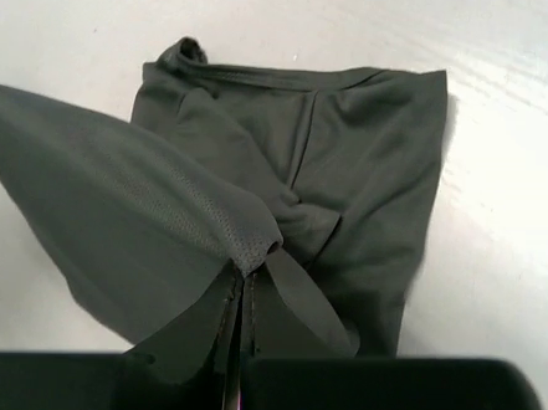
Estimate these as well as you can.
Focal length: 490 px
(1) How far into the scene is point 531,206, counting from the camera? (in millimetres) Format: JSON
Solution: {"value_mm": 249}
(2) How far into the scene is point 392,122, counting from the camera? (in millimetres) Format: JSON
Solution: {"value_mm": 281}
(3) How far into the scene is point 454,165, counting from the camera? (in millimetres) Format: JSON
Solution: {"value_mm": 268}
